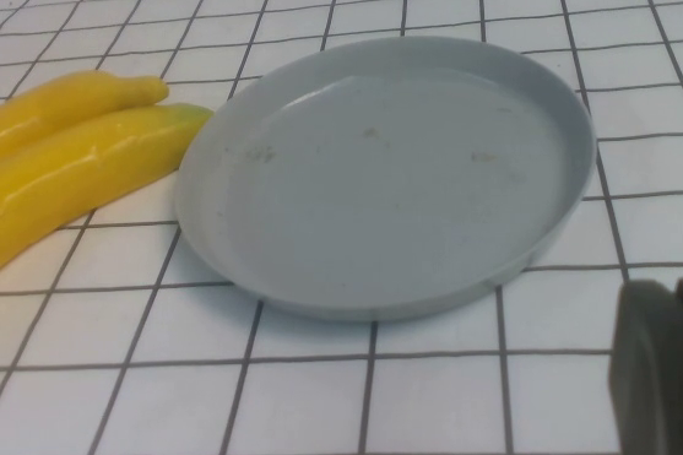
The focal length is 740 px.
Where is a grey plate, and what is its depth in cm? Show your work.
Position in the image: (379, 177)
Endpoints: (175, 203), (595, 156)
Size in the image = √((595 - 175)² + (203 - 156)²) = 423 px
Real size ≈ 18.3 cm
Distance = focal length × real size / size in the image = 740 × 18.3 / 423 = 32.0 cm
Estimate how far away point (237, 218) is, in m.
0.33
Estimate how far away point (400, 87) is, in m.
0.39
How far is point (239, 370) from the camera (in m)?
0.27
